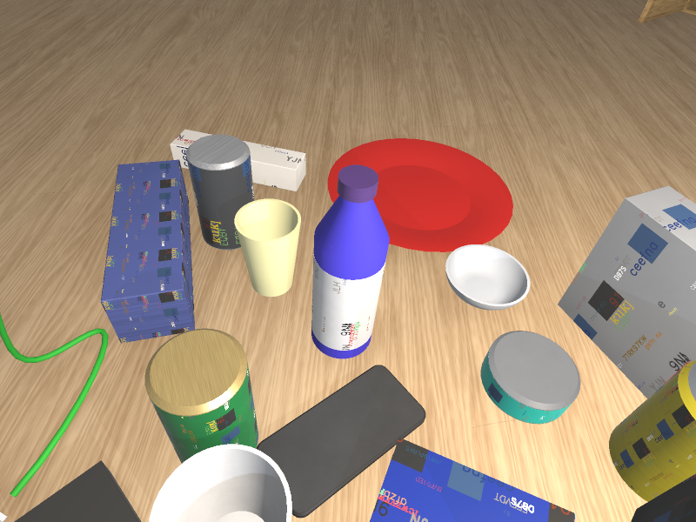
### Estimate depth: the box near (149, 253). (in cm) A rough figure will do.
45cm.

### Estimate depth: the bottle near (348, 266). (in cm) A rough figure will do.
36cm.

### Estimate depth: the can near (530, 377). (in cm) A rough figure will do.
42cm.

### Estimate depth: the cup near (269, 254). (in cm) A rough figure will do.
45cm.

